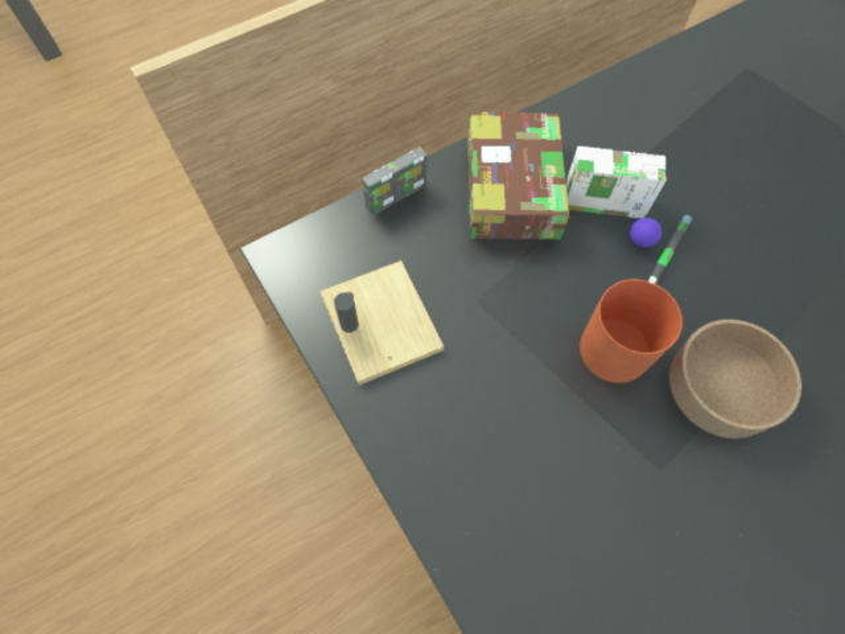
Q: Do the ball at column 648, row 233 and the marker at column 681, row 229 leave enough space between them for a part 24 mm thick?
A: No.
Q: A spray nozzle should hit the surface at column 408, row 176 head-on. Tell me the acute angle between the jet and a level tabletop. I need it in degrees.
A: 0
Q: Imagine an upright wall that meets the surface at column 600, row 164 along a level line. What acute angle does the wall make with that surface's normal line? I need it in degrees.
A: 0
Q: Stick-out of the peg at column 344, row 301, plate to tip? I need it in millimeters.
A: 64
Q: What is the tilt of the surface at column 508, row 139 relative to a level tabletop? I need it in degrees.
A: 0
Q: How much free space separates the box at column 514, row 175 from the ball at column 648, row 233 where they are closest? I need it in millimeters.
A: 92
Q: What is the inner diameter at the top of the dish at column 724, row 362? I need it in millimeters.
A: 127
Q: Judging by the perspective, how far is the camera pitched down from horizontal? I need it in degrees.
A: 65
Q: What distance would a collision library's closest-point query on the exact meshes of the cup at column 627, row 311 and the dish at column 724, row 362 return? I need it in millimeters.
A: 24
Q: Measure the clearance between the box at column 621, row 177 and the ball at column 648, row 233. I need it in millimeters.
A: 17
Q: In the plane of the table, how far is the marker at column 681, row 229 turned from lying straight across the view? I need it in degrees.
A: 57
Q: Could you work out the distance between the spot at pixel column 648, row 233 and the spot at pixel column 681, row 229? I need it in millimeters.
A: 65
